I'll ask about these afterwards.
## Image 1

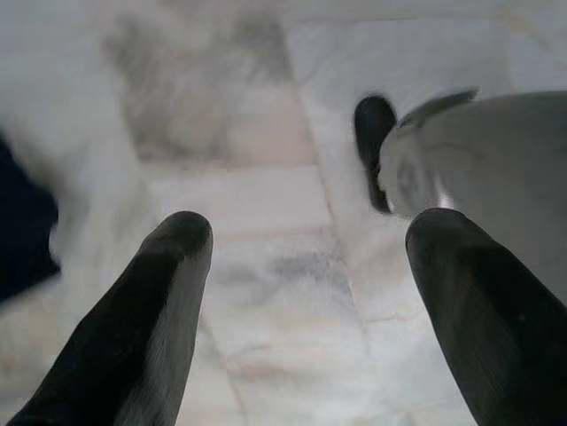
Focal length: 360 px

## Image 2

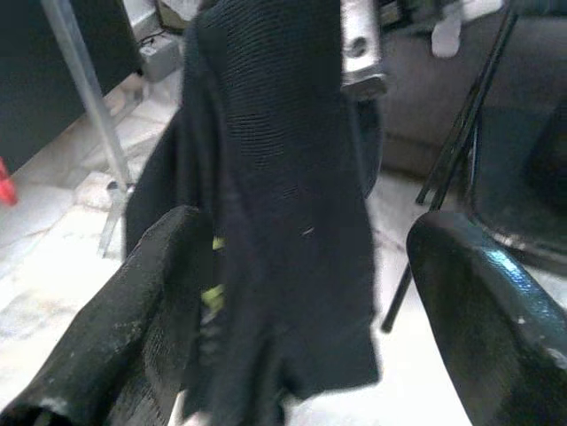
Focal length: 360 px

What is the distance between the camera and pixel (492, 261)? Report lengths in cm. 6.9 centimetres
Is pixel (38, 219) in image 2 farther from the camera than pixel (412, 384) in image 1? Yes
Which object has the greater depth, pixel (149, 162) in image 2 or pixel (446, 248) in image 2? Pixel (149, 162) in image 2
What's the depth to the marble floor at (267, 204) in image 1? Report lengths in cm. 61.2 centimetres
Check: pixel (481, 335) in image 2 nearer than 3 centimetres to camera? No
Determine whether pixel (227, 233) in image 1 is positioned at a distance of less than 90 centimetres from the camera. Yes
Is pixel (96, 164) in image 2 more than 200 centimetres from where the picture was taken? No
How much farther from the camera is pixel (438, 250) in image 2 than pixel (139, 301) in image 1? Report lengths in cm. 2.2 centimetres
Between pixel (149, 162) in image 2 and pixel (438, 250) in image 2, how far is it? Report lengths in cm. 16.5 centimetres
